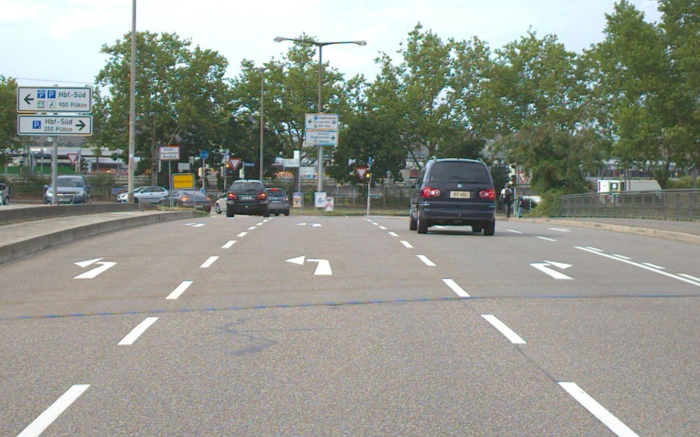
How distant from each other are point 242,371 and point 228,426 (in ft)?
8.99

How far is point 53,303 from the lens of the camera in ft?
63.7

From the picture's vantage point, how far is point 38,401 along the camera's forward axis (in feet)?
38.5

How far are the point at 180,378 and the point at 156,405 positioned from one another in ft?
4.76

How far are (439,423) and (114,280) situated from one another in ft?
42.6

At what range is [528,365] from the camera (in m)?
13.8

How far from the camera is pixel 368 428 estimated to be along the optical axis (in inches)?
414

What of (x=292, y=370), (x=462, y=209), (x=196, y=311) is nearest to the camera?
(x=292, y=370)

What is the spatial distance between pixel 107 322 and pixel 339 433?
7.39 meters

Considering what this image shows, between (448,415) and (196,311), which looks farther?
(196,311)

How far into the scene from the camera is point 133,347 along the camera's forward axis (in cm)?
1497

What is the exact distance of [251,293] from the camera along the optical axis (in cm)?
2093

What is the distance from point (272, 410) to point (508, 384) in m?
2.09

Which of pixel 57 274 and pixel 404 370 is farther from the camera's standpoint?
pixel 57 274

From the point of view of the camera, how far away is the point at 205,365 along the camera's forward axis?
13.8 m

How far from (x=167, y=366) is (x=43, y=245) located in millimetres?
16755

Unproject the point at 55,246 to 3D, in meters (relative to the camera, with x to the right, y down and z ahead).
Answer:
(-5.11, 0.47, 31.25)

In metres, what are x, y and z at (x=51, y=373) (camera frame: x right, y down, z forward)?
(-2.18, 1.13, 13.22)

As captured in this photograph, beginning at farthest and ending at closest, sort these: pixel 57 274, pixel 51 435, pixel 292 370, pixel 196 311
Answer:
pixel 57 274 → pixel 196 311 → pixel 292 370 → pixel 51 435

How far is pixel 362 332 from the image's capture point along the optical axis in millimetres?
16283

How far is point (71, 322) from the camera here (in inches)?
687

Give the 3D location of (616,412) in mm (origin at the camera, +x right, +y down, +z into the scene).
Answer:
(1669, 1206, 11286)

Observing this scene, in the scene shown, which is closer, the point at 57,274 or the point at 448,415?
the point at 448,415
